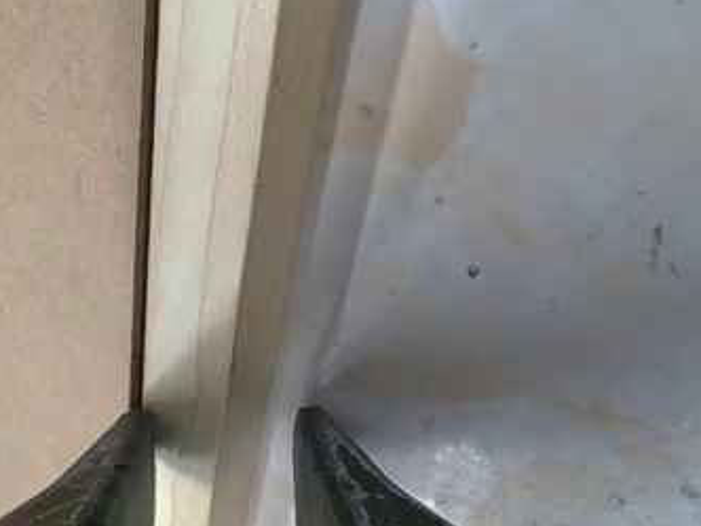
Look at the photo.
Q1. Is pixel 442,72 farther from the camera than pixel 104,186, or is it the other way around? Reply in plain English.
A1. Pixel 104,186 is farther.

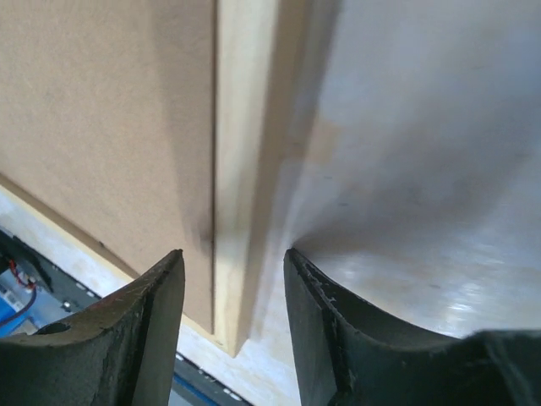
Q2. Is pixel 112,155 farther from the camera than pixel 162,264, or is it the other way around? Reply in plain English.
A2. Pixel 112,155 is farther.

